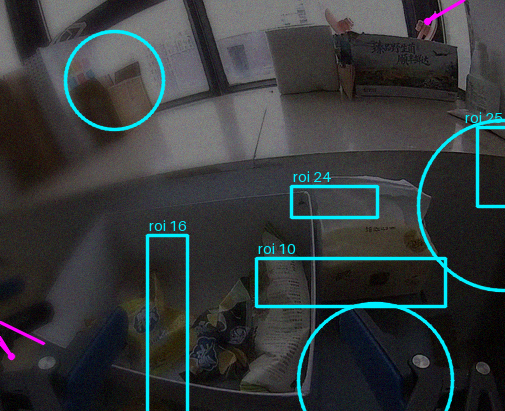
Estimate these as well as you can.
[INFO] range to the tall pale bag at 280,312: 22.8cm
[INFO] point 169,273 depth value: 36.4cm
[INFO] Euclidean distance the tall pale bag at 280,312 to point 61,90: 81.8cm
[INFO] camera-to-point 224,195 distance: 38.1cm
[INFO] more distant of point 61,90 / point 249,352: point 61,90
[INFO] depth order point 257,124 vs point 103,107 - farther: point 103,107
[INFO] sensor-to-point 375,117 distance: 41.4cm
